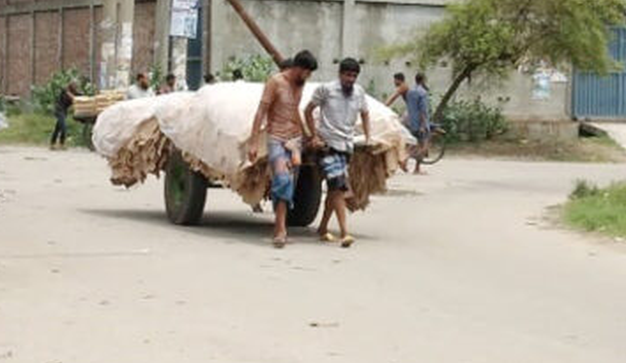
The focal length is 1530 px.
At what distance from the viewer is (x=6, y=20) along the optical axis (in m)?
60.0

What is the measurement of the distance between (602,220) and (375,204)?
399cm

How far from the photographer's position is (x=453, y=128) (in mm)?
38515

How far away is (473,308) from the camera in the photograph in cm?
1111

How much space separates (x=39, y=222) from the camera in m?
17.2

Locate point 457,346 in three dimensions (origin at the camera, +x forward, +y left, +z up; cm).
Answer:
(934, -88, -101)

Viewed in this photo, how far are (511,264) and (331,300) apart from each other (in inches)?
139

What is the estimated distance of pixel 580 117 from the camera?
4388 centimetres

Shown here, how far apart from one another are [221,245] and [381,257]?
1698 millimetres

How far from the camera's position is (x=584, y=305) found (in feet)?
37.9

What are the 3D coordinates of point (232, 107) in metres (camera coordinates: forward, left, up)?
(16.05, 0.85, 0.78)

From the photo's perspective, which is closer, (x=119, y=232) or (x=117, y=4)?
(x=119, y=232)

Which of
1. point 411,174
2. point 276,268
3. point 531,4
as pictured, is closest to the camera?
point 276,268

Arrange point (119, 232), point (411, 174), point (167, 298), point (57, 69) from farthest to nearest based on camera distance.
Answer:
1. point (57, 69)
2. point (411, 174)
3. point (119, 232)
4. point (167, 298)

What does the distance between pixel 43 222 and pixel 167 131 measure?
173cm

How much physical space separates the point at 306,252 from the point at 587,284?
9.43 feet

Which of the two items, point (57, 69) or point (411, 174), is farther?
point (57, 69)

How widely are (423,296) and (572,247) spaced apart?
5036mm

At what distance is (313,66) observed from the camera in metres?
14.8

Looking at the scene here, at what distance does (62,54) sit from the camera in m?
52.9

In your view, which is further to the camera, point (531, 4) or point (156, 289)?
point (531, 4)

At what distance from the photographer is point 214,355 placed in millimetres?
8883

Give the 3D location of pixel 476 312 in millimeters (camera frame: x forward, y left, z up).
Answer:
(10919, -1171, -936)
